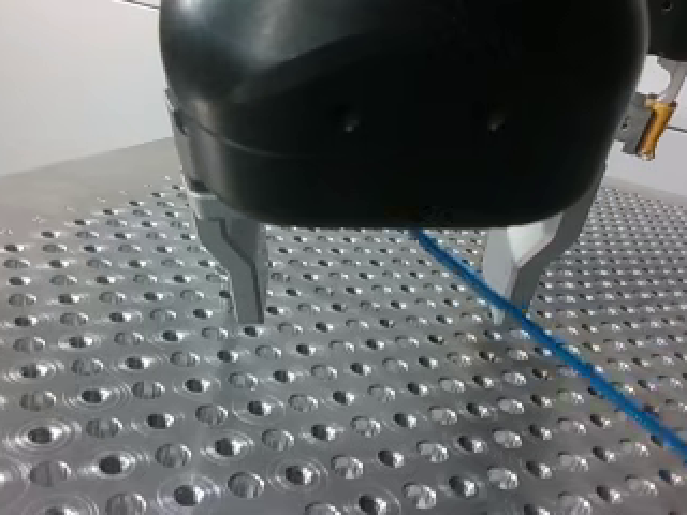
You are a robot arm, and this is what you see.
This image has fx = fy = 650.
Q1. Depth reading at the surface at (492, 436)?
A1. Approximately 19.9 cm.

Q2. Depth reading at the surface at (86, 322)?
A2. Approximately 21.0 cm.

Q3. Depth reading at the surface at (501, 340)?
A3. Approximately 26.5 cm.

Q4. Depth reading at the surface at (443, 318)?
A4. Approximately 27.4 cm.

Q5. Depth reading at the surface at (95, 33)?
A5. Approximately 130.1 cm.

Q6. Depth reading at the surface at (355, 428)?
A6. Approximately 19.1 cm.

